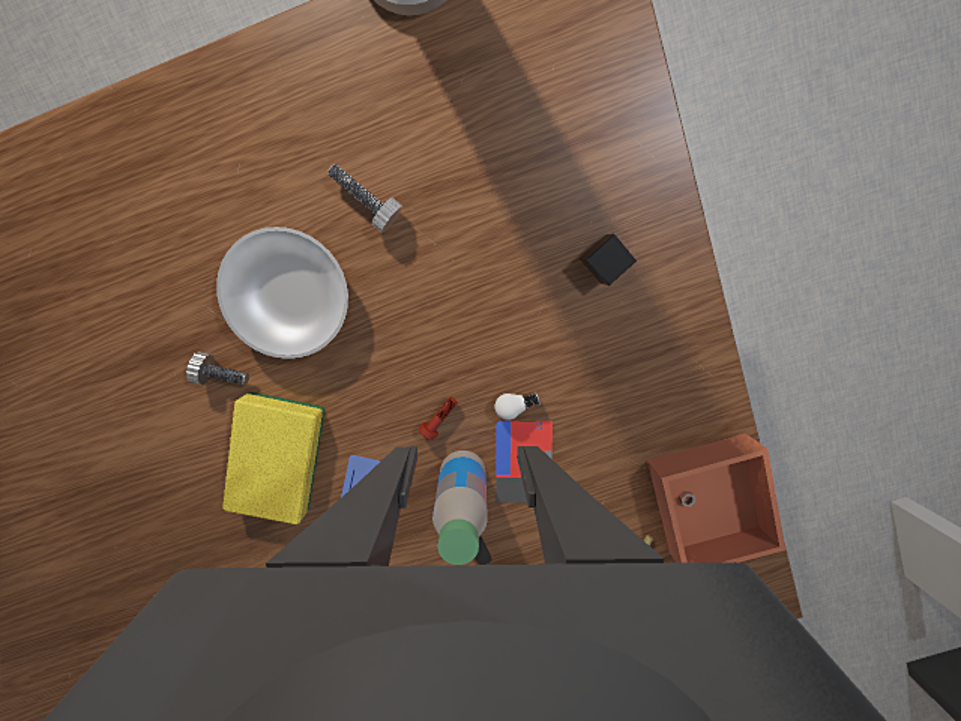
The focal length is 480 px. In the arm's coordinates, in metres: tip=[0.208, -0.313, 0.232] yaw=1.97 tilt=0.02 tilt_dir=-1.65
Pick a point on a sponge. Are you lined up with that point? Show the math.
Sponge: at (272, 457)
Spot straight below the gripper: (473, 327)
Offset right in the picture ≈ -0.183 m
Offset up in the picture ≈ -0.115 m
Picture right, in the arm's axes = (cos(yaw), sin(yaw)) = (cos(1.97), sin(1.97)) = (-0.389, 0.921)
Picture up, in the arm's axes = (-sin(yaw), cos(yaw)) = (-0.921, -0.389)
Move = offset right * picture right + offset up * picture up = -0.183 * (-0.389, 0.921) + (-0.115) * (-0.921, -0.389) = (0.177, -0.124) m
Goal = tip + move = (0.208, -0.313) + (0.177, -0.124) = (0.385, -0.437) m
Length of the move = sqrt(0.177^2 + (-0.124)^2) = 0.216 m
Lined up (within 0.02 m)? 0.216 >= 0.02, so no
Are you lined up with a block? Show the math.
Block: at (607, 259)
Spot straight below the gripper: (473, 327)
Offset right in the picture ≈ 0.111 m
Offset up in the picture ≈ 0.063 m
Picture right, in the arm's axes = (cos(yaw), sin(yaw)) = (cos(1.97), sin(1.97)) = (-0.389, 0.921)
Picture up, in the arm's axes = (-sin(yaw), cos(yaw)) = (-0.921, -0.389)
Move = offset right * picture right + offset up * picture up = 0.111 * (-0.389, 0.921) + 0.063 * (-0.921, -0.389) = (-0.101, 0.078) m
Goal = tip + move = (0.208, -0.313) + (-0.101, 0.078) = (0.107, -0.235) m
Length of the move = sqrt((-0.101)^2 + 0.078^2) = 0.128 m
Lined up (within 0.02 m)? 0.128 >= 0.02, so no
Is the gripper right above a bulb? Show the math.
Bulb: at (514, 404)
Spot straight below the gripper: (473, 327)
Offset right in the picture ≈ 0.037 m
Offset up in the picture ≈ -0.067 m
Picture right, in the arm's axes = (cos(yaw), sin(yaw)) = (cos(1.97), sin(1.97)) = (-0.389, 0.921)
Picture up, in the arm's axes = (-sin(yaw), cos(yaw)) = (-0.921, -0.389)
Move = offset right * picture right + offset up * picture up = 0.037 * (-0.389, 0.921) + (-0.067) * (-0.921, -0.389) = (0.047, 0.060) m
Goal = tip + move = (0.208, -0.313) + (0.047, 0.060) = (0.255, -0.253) m
Length of the move = sqrt(0.047^2 + 0.060^2) = 0.076 m
Lined up (within 0.02 m)? 0.076 >= 0.02, so no
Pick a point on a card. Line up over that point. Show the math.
Card: at (506, 454)
Spot straight below the gripper: (473, 327)
Offset right in the picture ≈ 0.032 m
Offset up in the picture ≈ -0.124 m
Picture right, in the arm's axes = (cos(yaw), sin(yaw)) = (cos(1.97), sin(1.97)) = (-0.389, 0.921)
Picture up, in the arm's axes = (-sin(yaw), cos(yaw)) = (-0.921, -0.389)
Move = offset right * picture right + offset up * picture up = 0.032 * (-0.389, 0.921) + (-0.124) * (-0.921, -0.389) = (0.102, 0.078) m
Goal = tip + move = (0.208, -0.313) + (0.102, 0.078) = (0.310, -0.235) m
Length of the move = sqrt(0.102^2 + 0.078^2) = 0.128 m
Lined up already (within 0.02 m)? 0.128 >= 0.02, so no
